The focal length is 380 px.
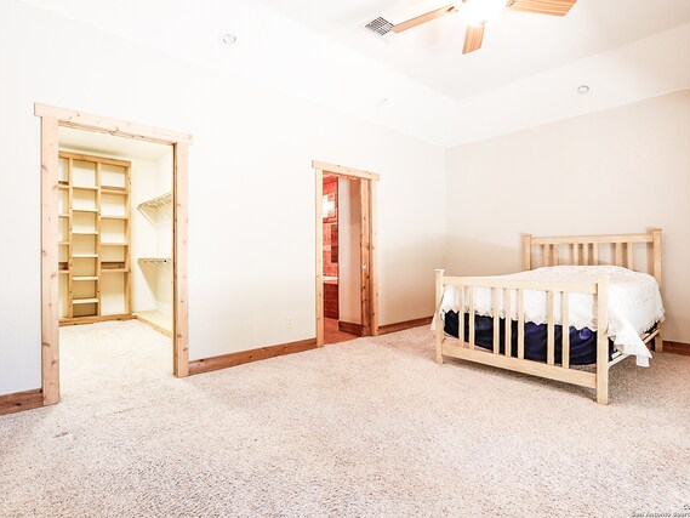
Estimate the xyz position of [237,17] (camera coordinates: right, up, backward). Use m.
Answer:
(-0.85, 1.90, -2.98)

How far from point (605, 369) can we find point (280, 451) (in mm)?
2143

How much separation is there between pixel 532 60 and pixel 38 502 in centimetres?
501

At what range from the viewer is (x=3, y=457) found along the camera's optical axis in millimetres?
1862

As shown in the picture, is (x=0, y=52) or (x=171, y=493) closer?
(x=171, y=493)

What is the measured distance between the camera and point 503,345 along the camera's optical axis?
10.4 feet

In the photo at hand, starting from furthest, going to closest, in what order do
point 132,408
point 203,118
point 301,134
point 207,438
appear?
point 301,134 > point 203,118 > point 132,408 > point 207,438

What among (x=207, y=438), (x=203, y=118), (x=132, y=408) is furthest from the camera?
(x=203, y=118)

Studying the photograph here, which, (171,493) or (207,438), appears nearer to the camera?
(171,493)

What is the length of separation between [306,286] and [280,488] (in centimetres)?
250

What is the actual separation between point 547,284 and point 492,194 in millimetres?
2806

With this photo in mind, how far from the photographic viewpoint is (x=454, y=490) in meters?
1.57

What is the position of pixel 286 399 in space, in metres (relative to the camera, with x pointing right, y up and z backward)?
(-0.40, -0.97, -2.61)

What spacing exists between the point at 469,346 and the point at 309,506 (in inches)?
83.3

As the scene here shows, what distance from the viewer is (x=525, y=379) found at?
296cm

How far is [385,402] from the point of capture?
2540mm

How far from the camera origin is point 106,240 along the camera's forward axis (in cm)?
614

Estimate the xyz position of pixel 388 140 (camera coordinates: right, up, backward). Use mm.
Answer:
(564, 1535, -4882)

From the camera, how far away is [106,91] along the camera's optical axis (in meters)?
2.78

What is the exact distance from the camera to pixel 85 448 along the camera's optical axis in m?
1.96

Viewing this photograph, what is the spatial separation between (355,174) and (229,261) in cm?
187

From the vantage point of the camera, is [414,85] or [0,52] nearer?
[0,52]

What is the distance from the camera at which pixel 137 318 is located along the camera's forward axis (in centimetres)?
604
